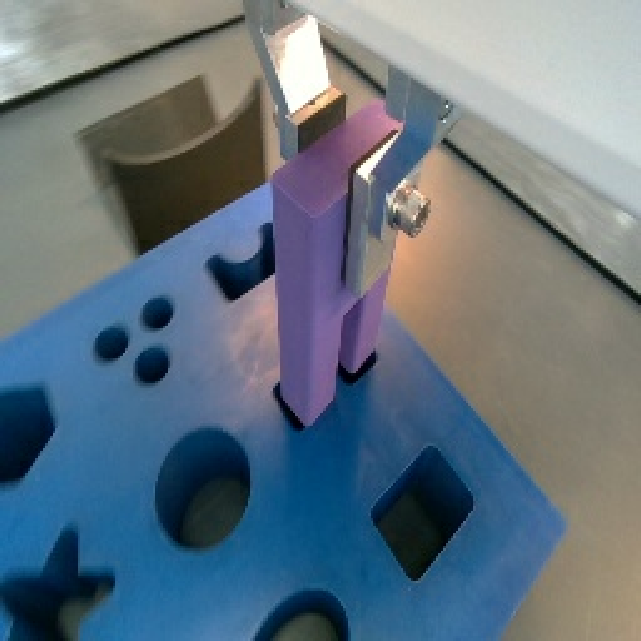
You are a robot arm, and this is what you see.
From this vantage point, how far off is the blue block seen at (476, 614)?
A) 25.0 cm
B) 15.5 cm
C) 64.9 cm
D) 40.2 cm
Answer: B
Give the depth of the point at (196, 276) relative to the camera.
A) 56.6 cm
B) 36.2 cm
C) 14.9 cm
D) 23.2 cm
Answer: D
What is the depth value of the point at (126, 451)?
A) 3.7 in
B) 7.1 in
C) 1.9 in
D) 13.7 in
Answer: B
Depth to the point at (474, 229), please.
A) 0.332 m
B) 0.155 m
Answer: A
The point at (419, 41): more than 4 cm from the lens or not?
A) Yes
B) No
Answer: A
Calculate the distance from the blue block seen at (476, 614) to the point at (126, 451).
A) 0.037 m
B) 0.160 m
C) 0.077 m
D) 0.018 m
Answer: B
